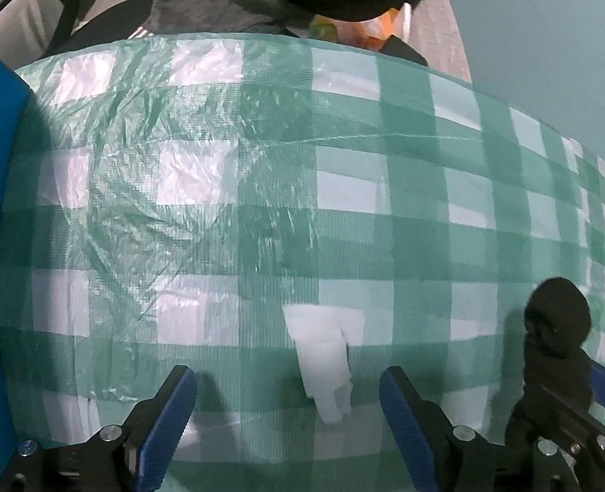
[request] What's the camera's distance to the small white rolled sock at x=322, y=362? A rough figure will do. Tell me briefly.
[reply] It's 130 mm away.
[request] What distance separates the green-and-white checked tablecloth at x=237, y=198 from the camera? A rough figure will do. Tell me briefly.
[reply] It's 131 mm away.
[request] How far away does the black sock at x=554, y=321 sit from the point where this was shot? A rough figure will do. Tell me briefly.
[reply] Somewhere near 103 mm.
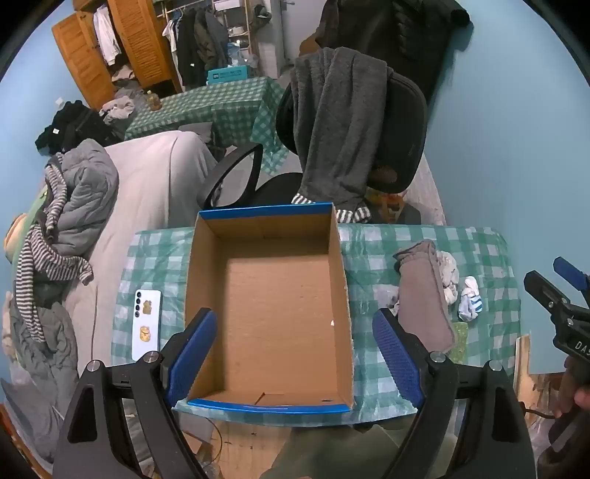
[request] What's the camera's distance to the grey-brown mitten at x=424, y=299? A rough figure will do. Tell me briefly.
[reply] It's 323 mm away.
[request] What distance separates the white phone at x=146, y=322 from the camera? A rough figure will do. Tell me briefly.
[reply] It's 383 mm away.
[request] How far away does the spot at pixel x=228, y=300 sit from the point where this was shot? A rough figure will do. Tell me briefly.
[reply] Somewhere near 405 mm.
